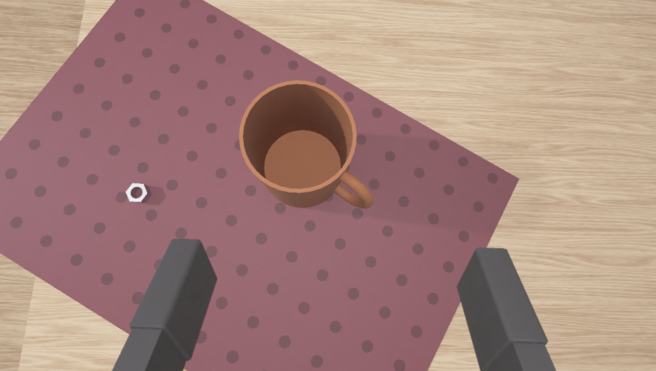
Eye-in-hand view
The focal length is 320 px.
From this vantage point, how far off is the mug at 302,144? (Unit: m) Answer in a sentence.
The mug at 302,144 lies at roughly 0.362m from the camera.
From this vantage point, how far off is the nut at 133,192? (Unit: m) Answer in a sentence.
The nut at 133,192 lies at roughly 0.344m from the camera.
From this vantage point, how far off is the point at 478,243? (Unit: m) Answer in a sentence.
The point at 478,243 lies at roughly 0.357m from the camera.
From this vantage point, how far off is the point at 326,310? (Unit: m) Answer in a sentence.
The point at 326,310 lies at roughly 0.337m from the camera.
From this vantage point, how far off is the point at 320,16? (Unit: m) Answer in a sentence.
The point at 320,16 lies at roughly 0.396m from the camera.
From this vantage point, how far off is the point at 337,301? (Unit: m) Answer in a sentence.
The point at 337,301 lies at roughly 0.339m from the camera.
